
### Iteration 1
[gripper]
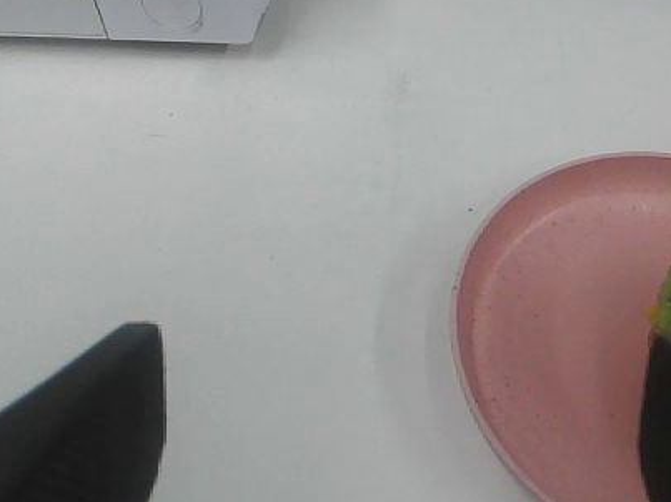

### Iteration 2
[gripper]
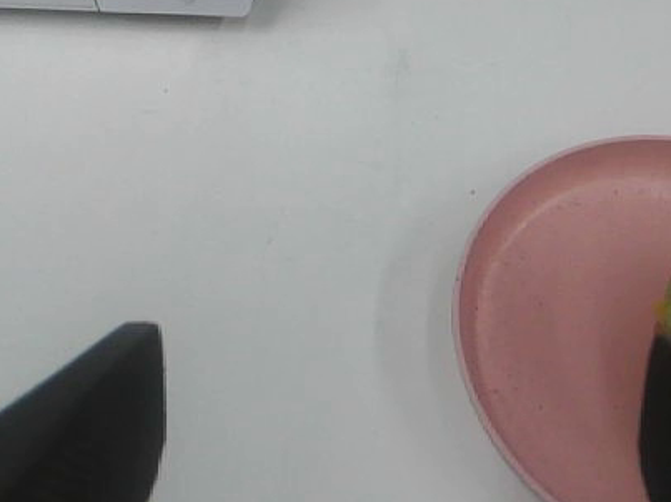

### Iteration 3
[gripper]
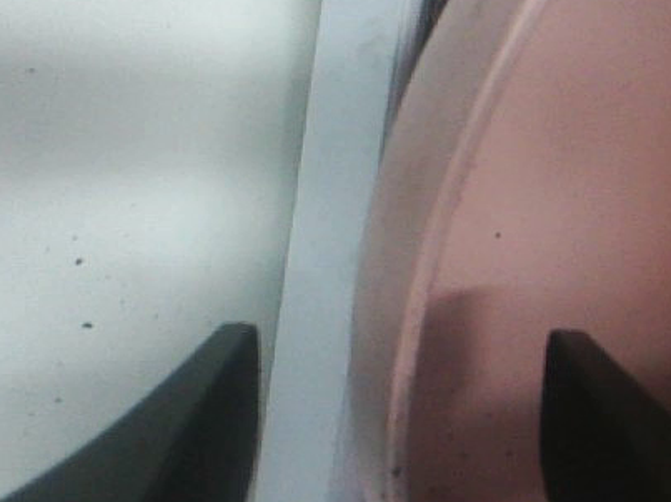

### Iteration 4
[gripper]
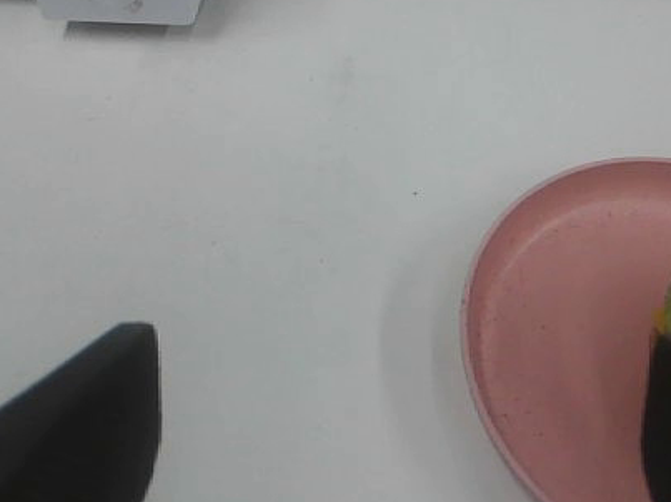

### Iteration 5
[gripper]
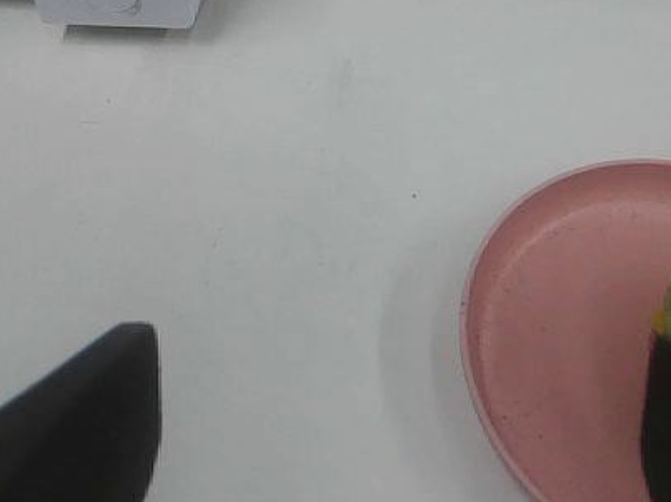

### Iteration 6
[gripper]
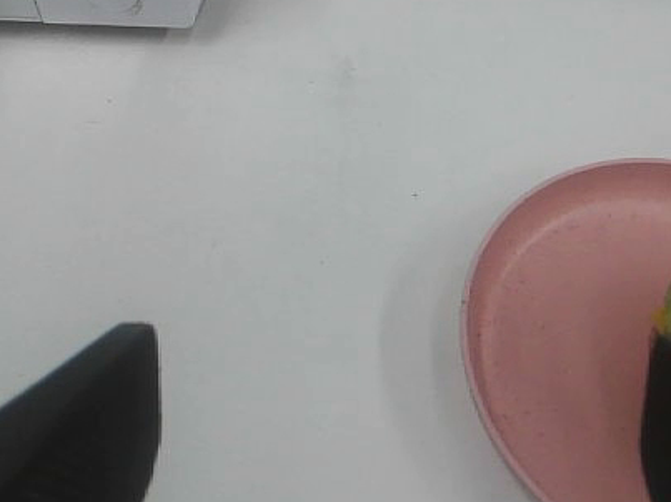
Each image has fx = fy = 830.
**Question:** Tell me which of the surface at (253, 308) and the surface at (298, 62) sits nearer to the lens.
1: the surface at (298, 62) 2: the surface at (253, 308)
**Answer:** 2

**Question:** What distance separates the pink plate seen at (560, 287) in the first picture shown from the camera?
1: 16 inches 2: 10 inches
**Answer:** 1

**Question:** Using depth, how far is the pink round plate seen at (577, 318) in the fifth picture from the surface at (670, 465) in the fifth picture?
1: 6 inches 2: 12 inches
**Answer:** 2

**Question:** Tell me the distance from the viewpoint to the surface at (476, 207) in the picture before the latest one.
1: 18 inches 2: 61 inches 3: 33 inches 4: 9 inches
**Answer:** 1

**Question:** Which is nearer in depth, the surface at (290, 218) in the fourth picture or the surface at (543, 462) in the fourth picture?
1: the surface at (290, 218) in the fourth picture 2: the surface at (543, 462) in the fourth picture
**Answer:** 2

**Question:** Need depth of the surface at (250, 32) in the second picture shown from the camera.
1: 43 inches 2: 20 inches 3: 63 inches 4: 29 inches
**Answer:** 2

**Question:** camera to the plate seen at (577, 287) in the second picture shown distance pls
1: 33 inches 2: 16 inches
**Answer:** 2

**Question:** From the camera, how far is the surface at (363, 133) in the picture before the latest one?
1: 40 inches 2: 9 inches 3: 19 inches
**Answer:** 3

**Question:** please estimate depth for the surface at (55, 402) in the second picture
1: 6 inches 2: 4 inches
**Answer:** 2

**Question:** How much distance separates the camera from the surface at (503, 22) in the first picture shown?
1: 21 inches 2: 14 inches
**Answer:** 1

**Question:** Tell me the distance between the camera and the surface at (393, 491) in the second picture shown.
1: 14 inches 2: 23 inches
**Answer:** 1

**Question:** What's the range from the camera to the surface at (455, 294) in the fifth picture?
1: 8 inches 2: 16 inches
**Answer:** 2

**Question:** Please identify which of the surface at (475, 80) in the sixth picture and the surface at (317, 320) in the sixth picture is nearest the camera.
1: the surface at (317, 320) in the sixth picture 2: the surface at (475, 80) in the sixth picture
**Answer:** 1

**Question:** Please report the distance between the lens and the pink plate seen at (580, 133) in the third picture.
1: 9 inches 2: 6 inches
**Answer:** 2

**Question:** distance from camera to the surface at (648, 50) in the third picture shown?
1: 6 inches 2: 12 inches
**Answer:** 1

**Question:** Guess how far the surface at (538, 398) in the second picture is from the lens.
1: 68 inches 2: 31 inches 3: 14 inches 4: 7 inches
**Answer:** 3

